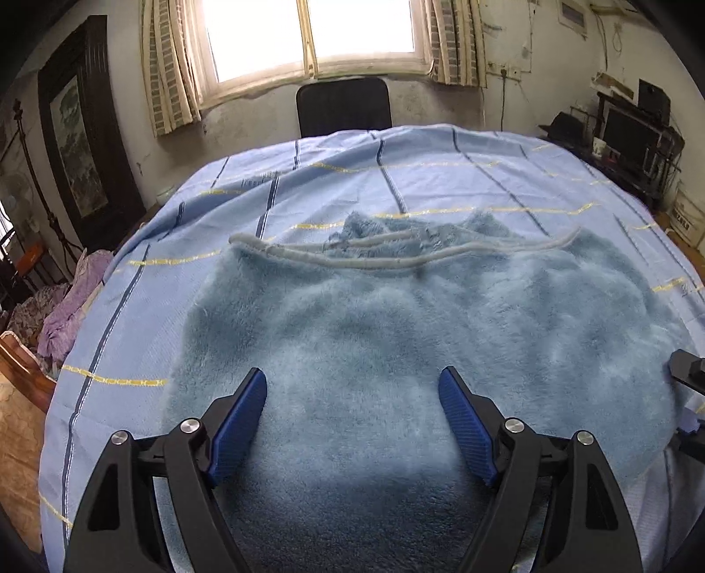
### How far away from the viewer does the surface at (140,309) sit (cm)? Digits only.
22.0

### Judging from the image, how far is the surface at (157,370) from the surface at (302,106) (cm)? Digits only.
126.6

### What's the depth of the surface at (324,333) in this frame (cm)? Digits only.
14.3

### Tell me whether the surface at (354,396) is closer to the camera than the surface at (388,271).
Yes.

### Checking: how far is the surface at (269,221) from my camera right now (cm)? Digits only.
29.8

